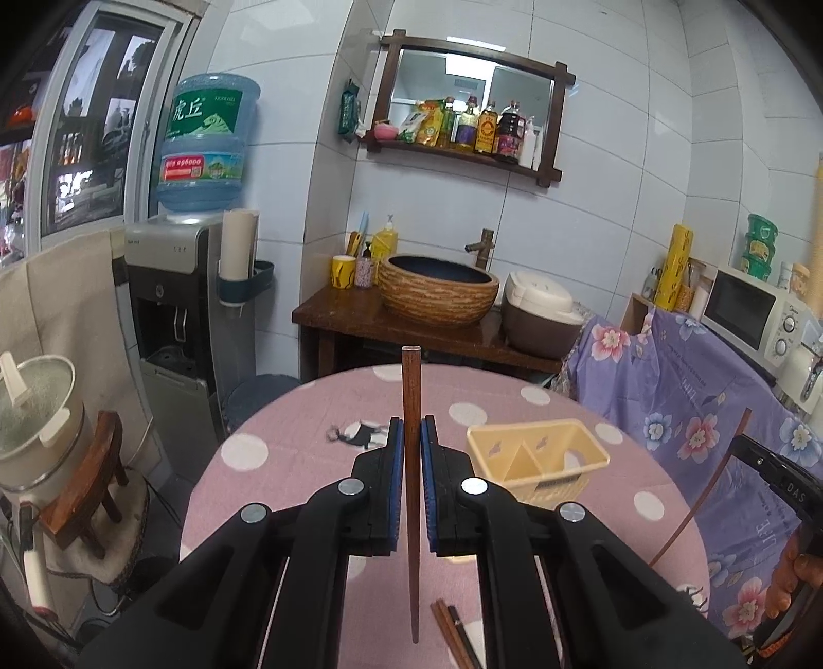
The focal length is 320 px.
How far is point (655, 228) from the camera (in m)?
1.030
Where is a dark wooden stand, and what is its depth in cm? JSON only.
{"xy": [355, 312], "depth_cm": 91.0}
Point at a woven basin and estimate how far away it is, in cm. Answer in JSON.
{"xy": [432, 291], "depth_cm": 82.4}
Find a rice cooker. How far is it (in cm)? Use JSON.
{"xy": [541, 321], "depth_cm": 76.9}
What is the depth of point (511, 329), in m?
0.843
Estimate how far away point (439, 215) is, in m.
1.139
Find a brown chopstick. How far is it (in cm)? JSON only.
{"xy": [438, 607], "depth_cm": 23.5}
